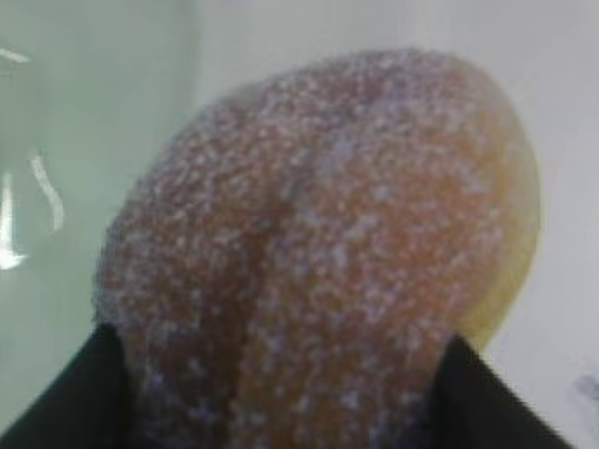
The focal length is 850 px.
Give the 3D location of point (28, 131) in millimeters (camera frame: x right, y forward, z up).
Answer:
(-75, 232, 26)

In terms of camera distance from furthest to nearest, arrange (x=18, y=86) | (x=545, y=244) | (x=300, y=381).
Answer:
(x=545, y=244) → (x=18, y=86) → (x=300, y=381)

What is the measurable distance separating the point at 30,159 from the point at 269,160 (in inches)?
5.47

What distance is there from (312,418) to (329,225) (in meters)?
0.02

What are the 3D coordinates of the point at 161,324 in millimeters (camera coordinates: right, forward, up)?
(-17, 106, -12)

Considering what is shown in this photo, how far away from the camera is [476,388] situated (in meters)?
0.10

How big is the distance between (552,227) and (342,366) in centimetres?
17.4

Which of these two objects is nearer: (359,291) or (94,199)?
(359,291)

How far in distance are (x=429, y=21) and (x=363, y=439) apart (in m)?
0.17

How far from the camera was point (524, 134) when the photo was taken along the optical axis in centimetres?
25.4

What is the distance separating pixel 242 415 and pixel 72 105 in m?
0.15

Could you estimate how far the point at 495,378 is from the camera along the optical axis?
10.4 centimetres

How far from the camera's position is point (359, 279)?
10.4 cm

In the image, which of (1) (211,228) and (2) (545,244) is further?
(2) (545,244)

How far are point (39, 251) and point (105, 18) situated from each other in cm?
6.8

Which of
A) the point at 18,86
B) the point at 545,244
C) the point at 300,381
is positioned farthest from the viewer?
the point at 545,244

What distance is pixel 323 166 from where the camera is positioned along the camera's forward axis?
0.11 meters

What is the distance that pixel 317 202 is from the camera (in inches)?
4.28

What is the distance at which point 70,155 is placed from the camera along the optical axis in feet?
0.77

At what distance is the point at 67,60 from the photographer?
23.1cm

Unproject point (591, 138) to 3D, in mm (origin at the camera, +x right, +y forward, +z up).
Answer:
(86, 256, 26)

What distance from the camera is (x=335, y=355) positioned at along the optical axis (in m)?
0.10

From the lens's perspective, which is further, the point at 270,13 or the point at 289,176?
the point at 270,13
